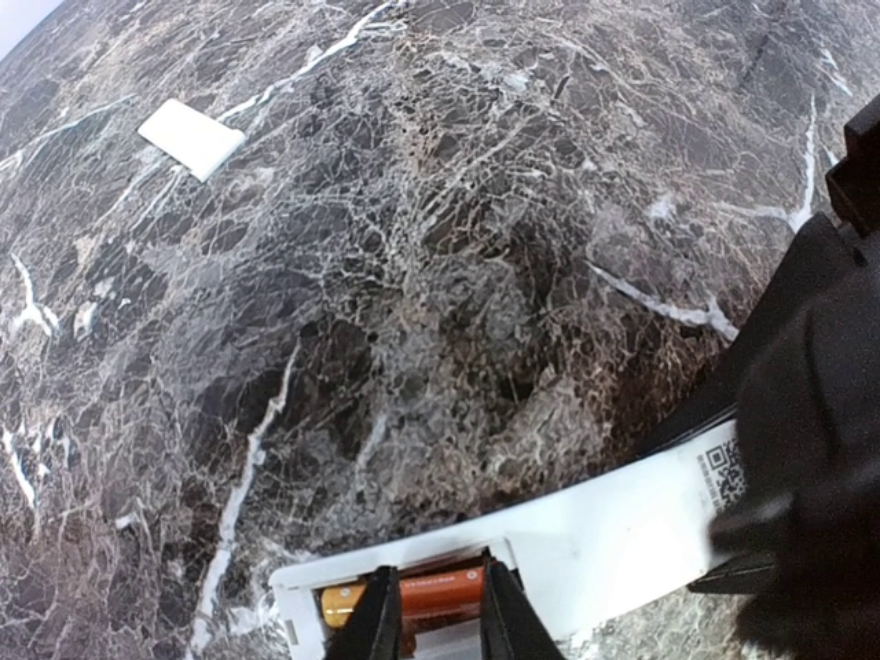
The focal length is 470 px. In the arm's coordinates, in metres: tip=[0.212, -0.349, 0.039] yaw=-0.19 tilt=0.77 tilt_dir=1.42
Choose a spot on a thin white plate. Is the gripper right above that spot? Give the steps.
Thin white plate: at (190, 138)
Where the gripper would land: (440, 578)
Offset right in the image ≈ -0.106 m
Offset up in the image ≈ 0.159 m
Image right, in the arm's axes = (cos(yaw), sin(yaw)) = (cos(-0.19), sin(-0.19)) = (0.982, -0.189)
Image up, in the arm's axes = (-sin(yaw), cos(yaw)) = (0.189, 0.982)
Move = offset right · image right + offset up · image up = -0.106 · (0.982, -0.189) + 0.159 · (0.189, 0.982) = (-0.074, 0.176) m
Goal = tip + move = (0.212, -0.349) + (-0.074, 0.176) = (0.138, -0.173) m
Length of the move = √((-0.074)² + 0.176²) = 0.191 m
Lined up (within 0.02 m)? 0.191 ≥ 0.02, so no
